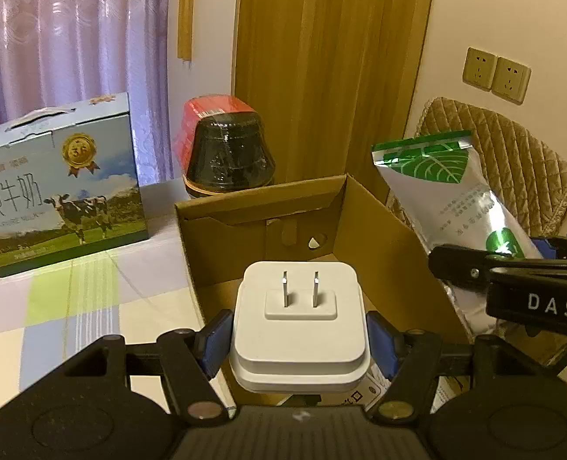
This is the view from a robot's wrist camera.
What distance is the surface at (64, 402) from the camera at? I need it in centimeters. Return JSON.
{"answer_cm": 5.3}
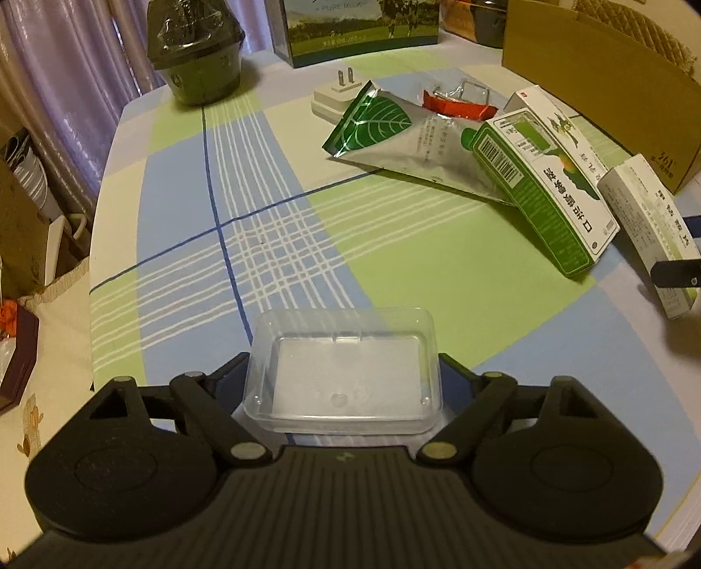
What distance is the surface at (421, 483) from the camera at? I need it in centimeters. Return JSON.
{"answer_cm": 5.1}
